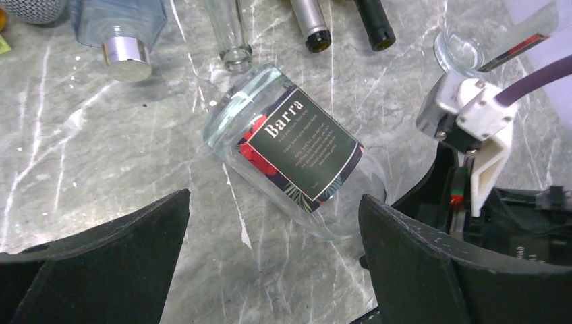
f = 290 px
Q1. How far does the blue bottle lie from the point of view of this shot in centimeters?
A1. 22.6 cm

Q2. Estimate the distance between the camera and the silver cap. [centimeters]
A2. 22.7 cm

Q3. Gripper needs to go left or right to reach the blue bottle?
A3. left

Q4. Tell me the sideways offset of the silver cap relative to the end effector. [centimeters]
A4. left by 12.1 cm

